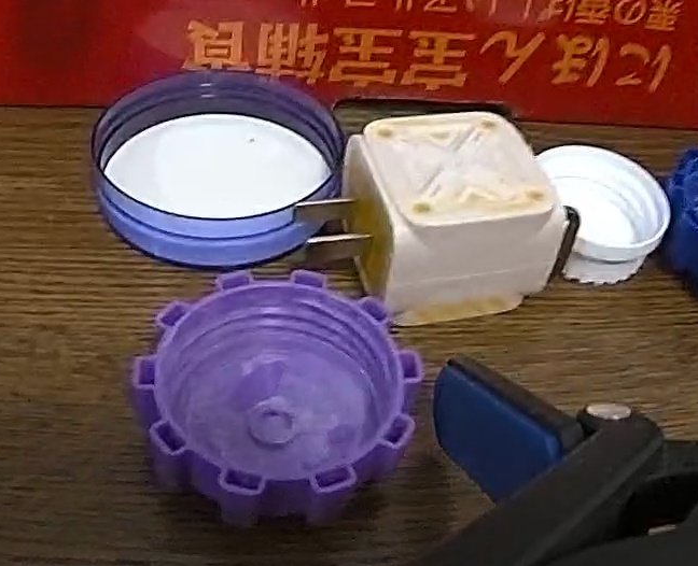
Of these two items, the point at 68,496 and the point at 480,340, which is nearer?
the point at 68,496

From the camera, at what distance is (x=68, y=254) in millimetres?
196

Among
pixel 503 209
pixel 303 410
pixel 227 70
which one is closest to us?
pixel 303 410

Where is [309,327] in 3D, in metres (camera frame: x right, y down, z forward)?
(-0.008, 0.009, 0.161)

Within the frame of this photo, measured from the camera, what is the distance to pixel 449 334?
0.191 metres

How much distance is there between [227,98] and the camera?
0.231 metres

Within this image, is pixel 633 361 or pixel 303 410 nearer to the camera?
pixel 303 410

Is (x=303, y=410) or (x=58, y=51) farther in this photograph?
(x=58, y=51)

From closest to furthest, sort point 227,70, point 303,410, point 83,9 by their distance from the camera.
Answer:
point 303,410, point 83,9, point 227,70

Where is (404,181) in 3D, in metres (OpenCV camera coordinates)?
(0.012, -0.022, 0.178)

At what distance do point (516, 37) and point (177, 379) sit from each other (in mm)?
147

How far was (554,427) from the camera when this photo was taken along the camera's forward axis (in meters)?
0.111

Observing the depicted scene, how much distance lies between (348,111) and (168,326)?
0.380 feet

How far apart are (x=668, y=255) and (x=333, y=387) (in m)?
0.111

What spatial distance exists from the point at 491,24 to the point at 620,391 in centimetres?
11.1

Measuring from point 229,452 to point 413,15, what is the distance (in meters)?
0.139

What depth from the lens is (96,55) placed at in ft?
0.726

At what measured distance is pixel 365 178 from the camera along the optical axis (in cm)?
18.4

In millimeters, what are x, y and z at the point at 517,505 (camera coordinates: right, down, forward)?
(19, 24, 84)

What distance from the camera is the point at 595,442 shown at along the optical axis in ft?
0.326

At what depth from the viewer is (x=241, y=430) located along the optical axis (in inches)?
5.65

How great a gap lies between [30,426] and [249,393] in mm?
50

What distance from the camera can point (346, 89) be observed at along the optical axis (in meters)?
0.240
